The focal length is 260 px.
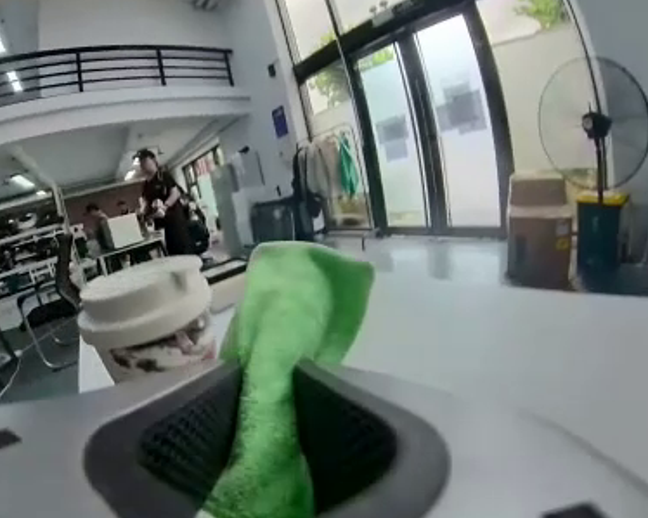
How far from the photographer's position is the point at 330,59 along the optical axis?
3.094m

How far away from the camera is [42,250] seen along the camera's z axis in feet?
7.476

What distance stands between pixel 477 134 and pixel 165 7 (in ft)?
17.102

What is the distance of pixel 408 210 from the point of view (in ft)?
10.983

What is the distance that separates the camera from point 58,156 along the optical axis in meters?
2.990

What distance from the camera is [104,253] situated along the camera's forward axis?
5.726ft

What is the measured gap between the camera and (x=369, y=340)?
0.372m

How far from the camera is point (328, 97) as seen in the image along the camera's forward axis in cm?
342.7

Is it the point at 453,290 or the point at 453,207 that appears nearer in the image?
the point at 453,290

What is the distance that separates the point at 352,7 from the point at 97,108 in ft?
12.184

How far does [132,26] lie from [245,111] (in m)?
2.442

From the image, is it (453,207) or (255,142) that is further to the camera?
(255,142)

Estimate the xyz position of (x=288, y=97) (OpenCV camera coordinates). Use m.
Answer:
(-0.459, -2.427, 3.481)

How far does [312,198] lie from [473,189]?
2.057 metres

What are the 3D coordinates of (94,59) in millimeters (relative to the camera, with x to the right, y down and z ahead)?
(-3175, -2869, 2181)

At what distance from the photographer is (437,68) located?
7.986 ft

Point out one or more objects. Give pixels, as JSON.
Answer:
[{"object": "cloth", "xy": [285, 371]}]

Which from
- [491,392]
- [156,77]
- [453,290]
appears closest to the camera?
[491,392]
